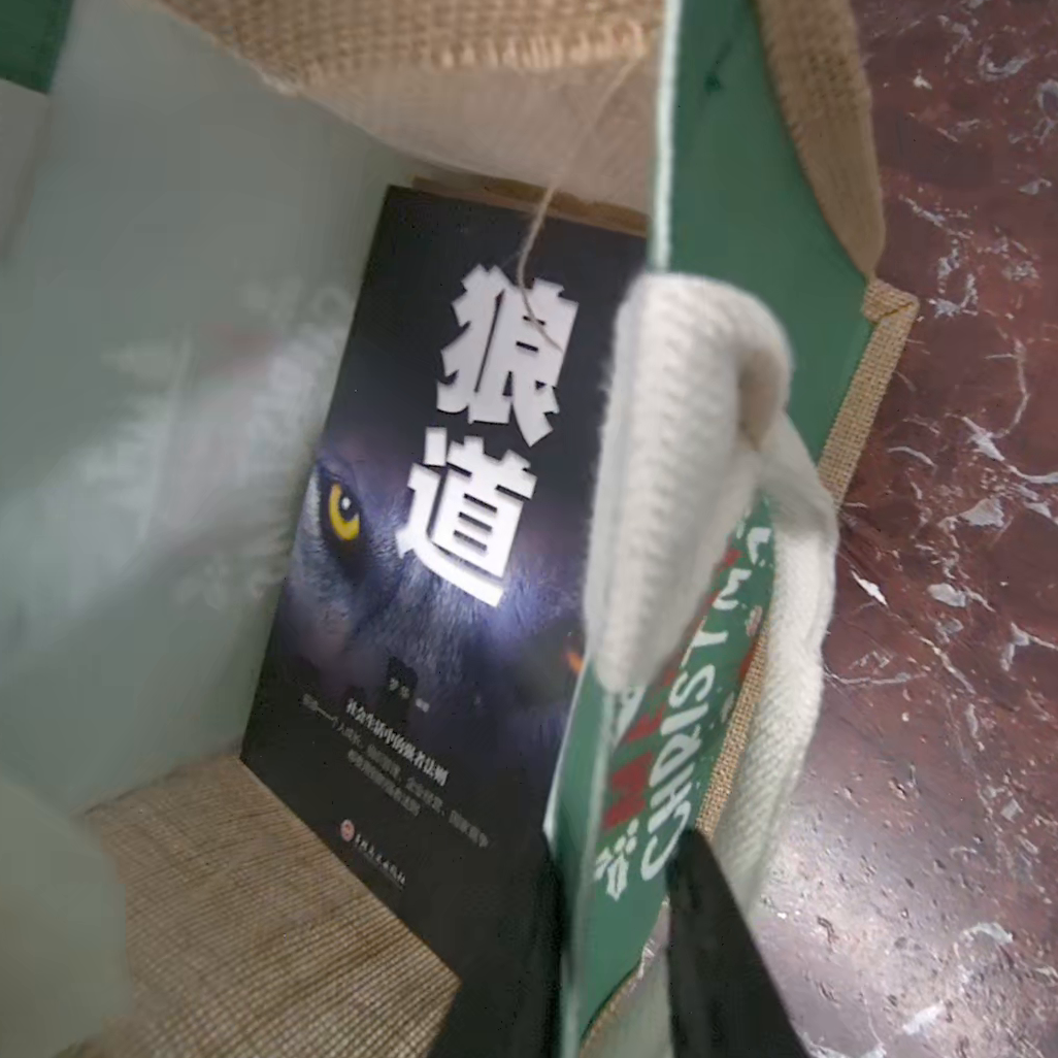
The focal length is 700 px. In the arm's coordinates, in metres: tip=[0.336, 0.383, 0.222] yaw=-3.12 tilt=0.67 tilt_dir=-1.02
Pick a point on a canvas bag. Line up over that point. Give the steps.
Canvas bag: pixel (508, 22)
Where the gripper would land: (800, 652)
Error right in the picture ≈ -0.008 m
Error up in the picture ≈ 0.104 m
Picture right, in the arm's axes = (cos(yaw), sin(yaw)) = (cos(-3.12), sin(-3.12)) = (-1.000, -0.022)
Picture up, in the arm's axes = (-sin(yaw), cos(yaw)) = (0.022, -1.000)
Move = error right × picture right + error up × picture up = -0.008 × (-1.000, -0.022) + 0.104 × (0.022, -1.000) = (0.010, -0.104) m
Goal = tip + move = (0.336, 0.383) + (0.010, -0.104) = (0.346, 0.279) m
Length of the move = √(0.010² + (-0.104)²) = 0.104 m
Already lined up (within 0.02 m)? 0.104 ≥ 0.02, so no
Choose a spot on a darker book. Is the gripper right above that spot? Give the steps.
Darker book: pixel (419, 674)
Where the gripper would land: (800, 652)
Error right in the picture ≈ -0.107 m
Error up in the picture ≈ 0.001 m
Picture right, in the arm's axes = (cos(yaw), sin(yaw)) = (cos(-3.12), sin(-3.12)) = (-1.000, -0.022)
Picture up, in the arm's axes = (-sin(yaw), cos(yaw)) = (0.022, -1.000)
Move = error right × picture right + error up × picture up = -0.107 × (-1.000, -0.022) + 0.001 × (0.022, -1.000) = (0.107, 0.001) m
Goal = tip + move = (0.336, 0.383) + (0.107, 0.001) = (0.443, 0.384) m
Length of the move = √(0.107² + 0.001²) = 0.107 m
Lined up (within 0.02 m)? 0.107 ≥ 0.02, so no
